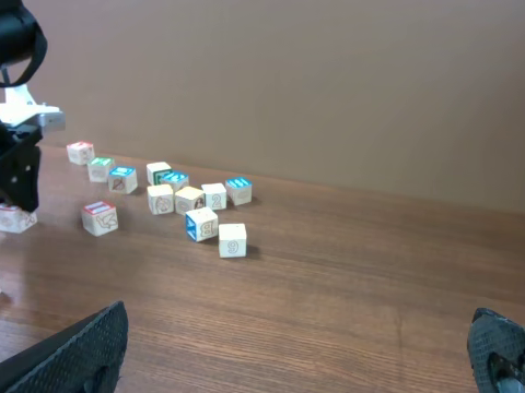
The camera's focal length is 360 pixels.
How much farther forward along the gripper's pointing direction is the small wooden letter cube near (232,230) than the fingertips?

~11.4 in

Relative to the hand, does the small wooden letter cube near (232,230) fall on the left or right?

Left

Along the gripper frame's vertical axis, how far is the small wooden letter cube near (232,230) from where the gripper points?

Down 5.5 in

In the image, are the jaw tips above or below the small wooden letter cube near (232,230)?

Below

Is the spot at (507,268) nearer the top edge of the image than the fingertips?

Yes

